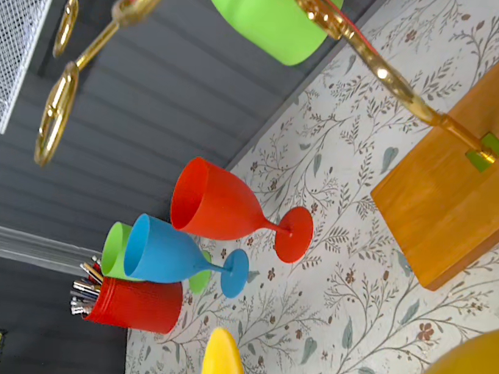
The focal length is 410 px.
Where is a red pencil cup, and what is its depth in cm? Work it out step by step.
Position in the image: (142, 306)
Endpoints: (99, 297), (180, 310)
Apparent size = sqrt((180 - 99)^2 + (310 - 297)^2) = 82 px
True size: about 14.6 cm
Distance from the camera = focal length * true size / apparent size = 410 * 14.6 / 82 = 73.0 cm
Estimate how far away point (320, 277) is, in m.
0.500
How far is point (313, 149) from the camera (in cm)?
57.5
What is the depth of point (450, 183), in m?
0.370
